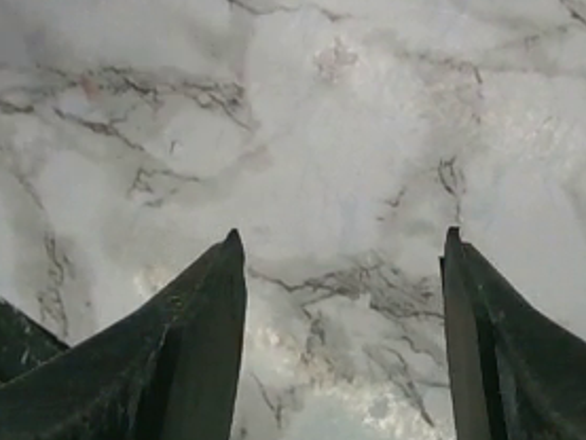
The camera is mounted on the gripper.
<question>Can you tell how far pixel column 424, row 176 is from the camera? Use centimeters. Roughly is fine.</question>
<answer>Around 28 centimeters.</answer>
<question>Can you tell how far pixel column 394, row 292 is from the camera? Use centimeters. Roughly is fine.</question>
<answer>Around 28 centimeters.</answer>
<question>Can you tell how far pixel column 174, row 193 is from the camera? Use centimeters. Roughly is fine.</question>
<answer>Around 32 centimeters.</answer>
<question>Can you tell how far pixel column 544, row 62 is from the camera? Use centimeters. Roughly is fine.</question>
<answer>Around 27 centimeters.</answer>
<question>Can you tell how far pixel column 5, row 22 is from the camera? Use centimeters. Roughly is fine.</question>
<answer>Around 36 centimeters.</answer>
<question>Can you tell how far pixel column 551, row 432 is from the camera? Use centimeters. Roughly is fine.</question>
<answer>Around 7 centimeters.</answer>
